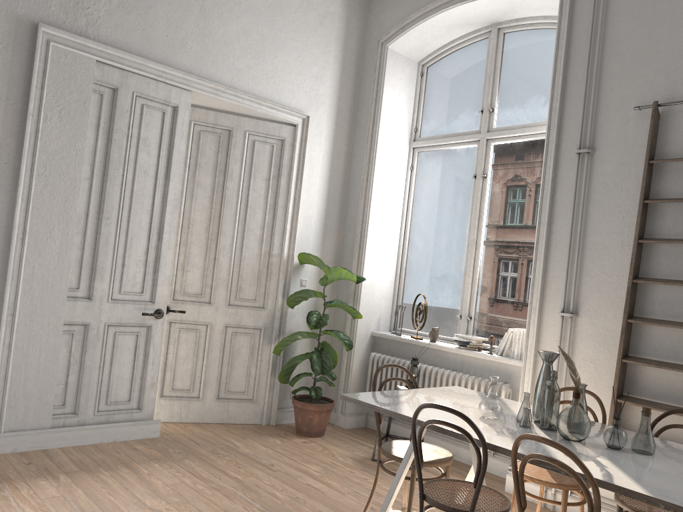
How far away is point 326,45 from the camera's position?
574 centimetres

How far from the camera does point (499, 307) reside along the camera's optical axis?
16.9 feet

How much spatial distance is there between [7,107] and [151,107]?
1.03m

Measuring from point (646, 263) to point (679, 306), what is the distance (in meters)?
0.33

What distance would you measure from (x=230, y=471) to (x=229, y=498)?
0.48 metres

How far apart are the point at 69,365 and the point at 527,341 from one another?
11.1 ft

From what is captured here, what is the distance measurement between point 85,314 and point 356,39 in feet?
12.2

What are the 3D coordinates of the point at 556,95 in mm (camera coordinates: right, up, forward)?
(1601, 1237, 4401)

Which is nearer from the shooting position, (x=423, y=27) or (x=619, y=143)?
(x=619, y=143)

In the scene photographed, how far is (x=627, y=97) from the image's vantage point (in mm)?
4020

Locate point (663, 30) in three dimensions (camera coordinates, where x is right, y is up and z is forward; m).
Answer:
(2.12, 1.52, 3.89)

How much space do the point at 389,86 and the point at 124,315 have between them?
10.8ft

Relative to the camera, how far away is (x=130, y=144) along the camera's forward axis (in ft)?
14.9

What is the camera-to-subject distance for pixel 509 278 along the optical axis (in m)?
5.12

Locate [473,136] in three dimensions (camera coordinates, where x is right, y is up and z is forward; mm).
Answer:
(1224, 1160, 5497)

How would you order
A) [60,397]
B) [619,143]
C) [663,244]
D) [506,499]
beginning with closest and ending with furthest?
[506,499] < [663,244] < [619,143] < [60,397]

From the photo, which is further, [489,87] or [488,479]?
[489,87]

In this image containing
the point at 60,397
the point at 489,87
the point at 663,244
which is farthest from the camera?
the point at 489,87

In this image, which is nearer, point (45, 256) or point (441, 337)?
point (45, 256)

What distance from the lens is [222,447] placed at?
4684 mm

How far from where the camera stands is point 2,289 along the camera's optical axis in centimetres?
397

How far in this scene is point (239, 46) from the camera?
5091mm

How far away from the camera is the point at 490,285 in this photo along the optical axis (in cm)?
525
